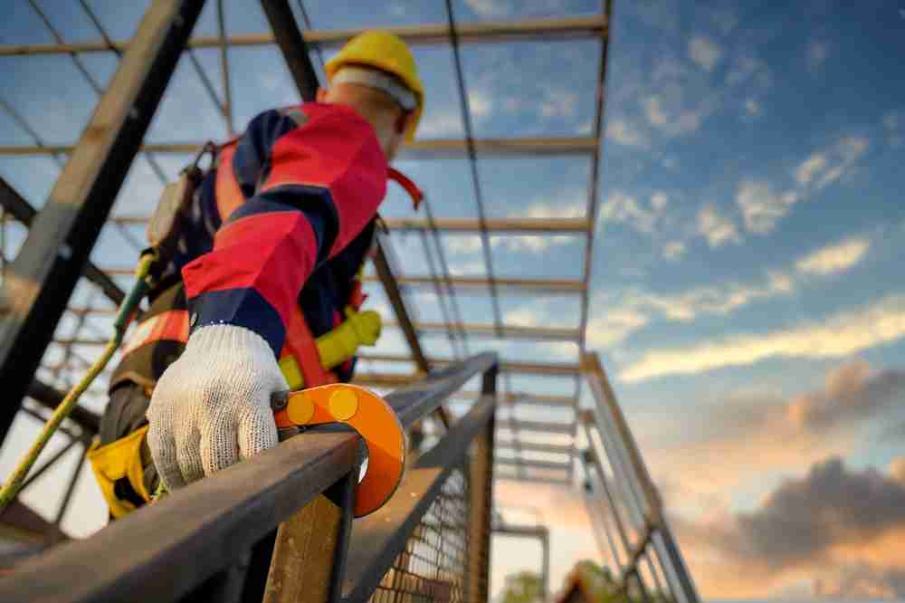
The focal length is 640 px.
Operator: So how far is the white knit glove at (x=213, y=404) from the spot at (x=203, y=274)?
Robot: approx. 8.4 inches
Operator: Which one's nearer, the yellow hard hat or the white knit glove?
Robot: the white knit glove
Operator: What's the depth to the spot at (x=90, y=188)?
Robot: approx. 38.8 inches
Operator: What is the depth value of the spot at (x=203, y=274)?
Robot: approx. 33.3 inches
Operator: Distance of the spot at (x=202, y=240) from camera < 40 inches?
Robot: no
Operator: How far apart, point to point, are the yellow hard hat at (x=384, y=61) and the spot at (x=215, y=438)?
Robot: approx. 42.5 inches
